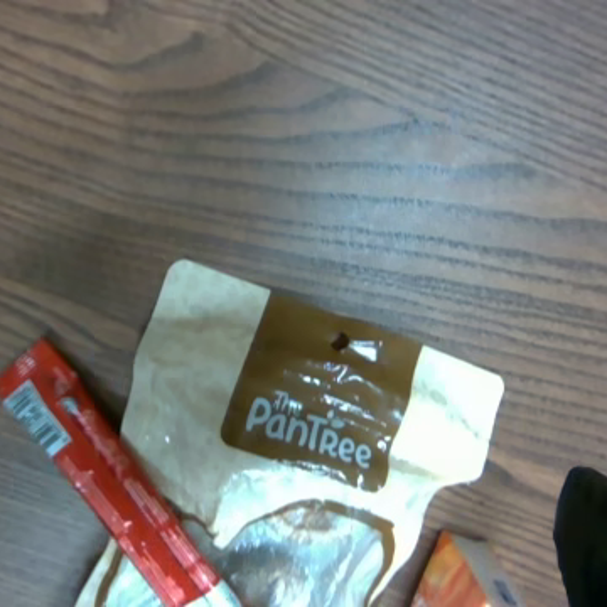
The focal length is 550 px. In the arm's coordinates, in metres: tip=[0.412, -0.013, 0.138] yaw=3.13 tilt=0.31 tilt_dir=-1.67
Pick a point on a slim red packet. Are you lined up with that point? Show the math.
Slim red packet: pixel (44, 395)
Going straight down, the gripper lands at: (246, 341)
Error right in the picture ≈ -0.085 m
Error up in the picture ≈ -0.025 m
Picture right, in the arm's axes = (cos(yaw), sin(yaw)) = (cos(3.13), sin(3.13)) = (-1.000, 0.012)
Picture up, in the arm's axes = (-sin(yaw), cos(yaw)) = (-0.012, -1.000)
Move = error right × picture right + error up × picture up = -0.085 × (-1.000, 0.012) + (-0.025) × (-0.012, -1.000) = (0.085, 0.024) m
New position = tip + move = (0.412, -0.013) + (0.085, 0.024) = (0.497, 0.011) m
Length of the move = √(0.085² + 0.024²) = 0.088 m
Lined up (within 0.02 m)? 0.088 ≥ 0.02, so no
